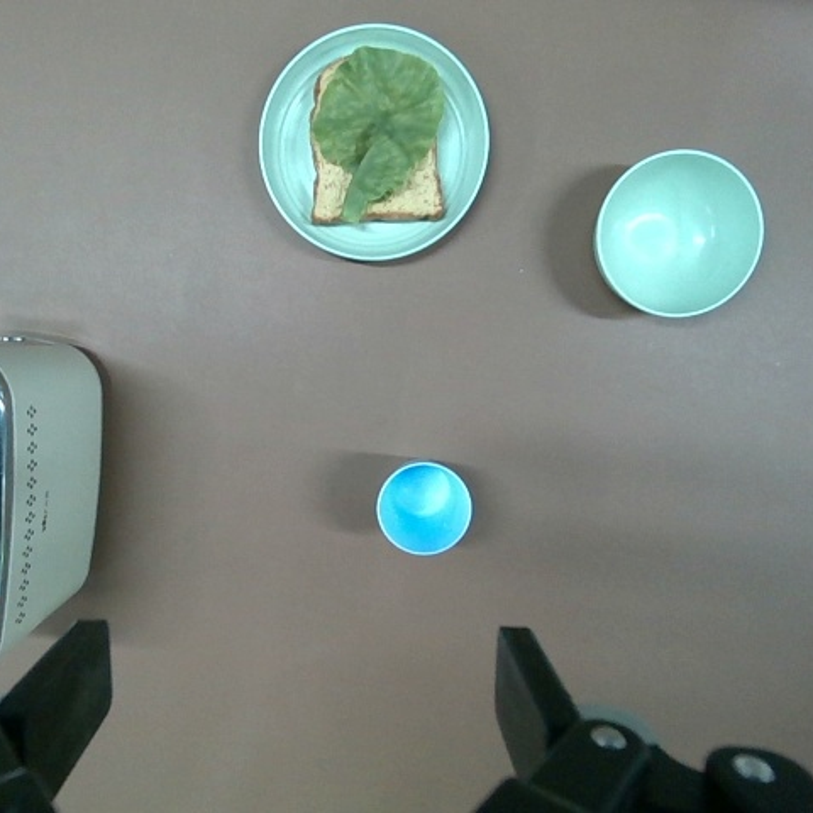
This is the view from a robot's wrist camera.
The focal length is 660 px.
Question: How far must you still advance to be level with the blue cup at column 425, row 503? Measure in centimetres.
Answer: about 43.5 cm

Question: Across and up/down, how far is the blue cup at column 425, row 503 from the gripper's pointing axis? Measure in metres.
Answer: right 0.083 m; down 0.059 m

